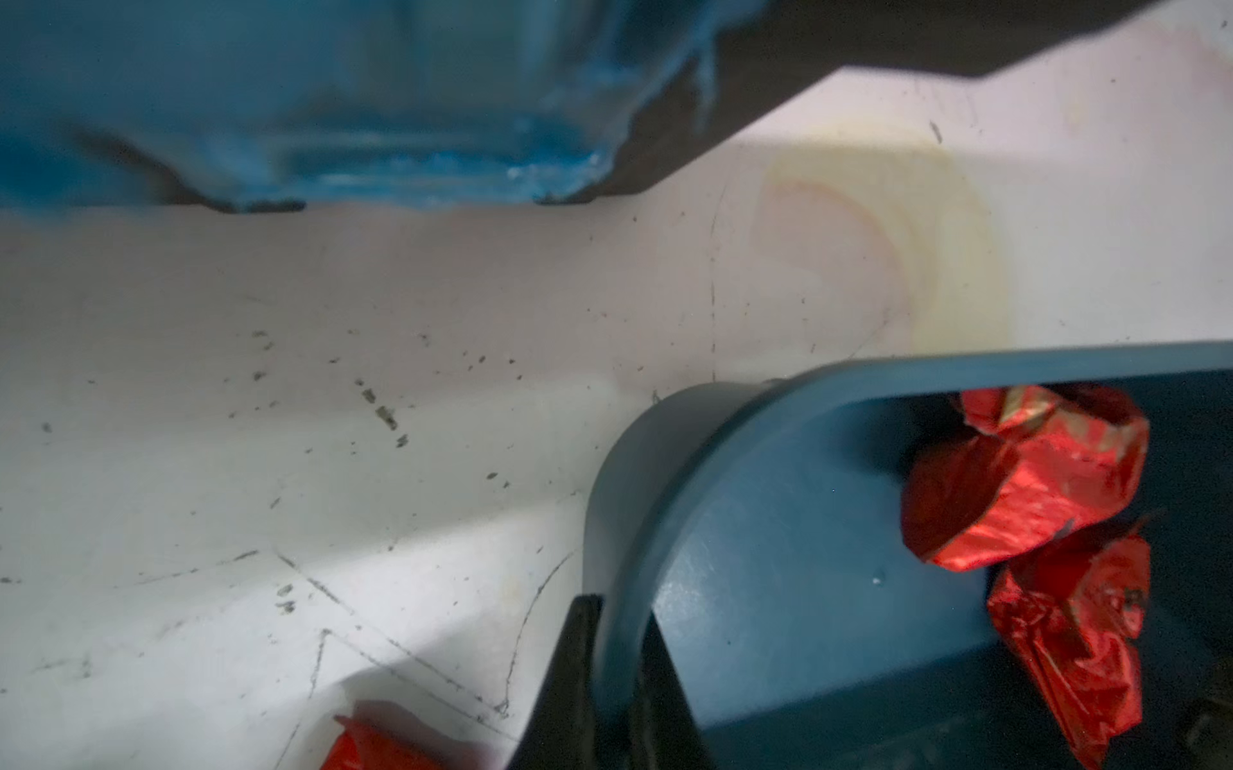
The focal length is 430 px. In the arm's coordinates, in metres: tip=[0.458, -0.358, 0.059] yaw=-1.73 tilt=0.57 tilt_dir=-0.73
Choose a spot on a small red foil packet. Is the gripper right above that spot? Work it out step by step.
Small red foil packet: pixel (1004, 487)
Going straight down, the gripper lands at: (566, 552)
Offset right in the picture ≈ 0.108 m
Offset up in the picture ≈ 0.022 m
Picture right, in the arm's axes = (cos(yaw), sin(yaw)) = (cos(-1.73), sin(-1.73)) = (-0.159, -0.987)
Picture up, in the arm's axes = (-sin(yaw), cos(yaw)) = (0.987, -0.159)
Move = offset right × picture right + offset up × picture up = 0.108 × (-0.159, -0.987) + 0.022 × (0.987, -0.159) = (0.005, -0.110) m
Target = tip + move = (0.458, -0.358) + (0.005, -0.110) = (0.463, -0.468) m
Distance to move = √(0.005² + (-0.110)²) = 0.110 m
Lined up (within 0.02 m)? 0.110 ≥ 0.02, so no
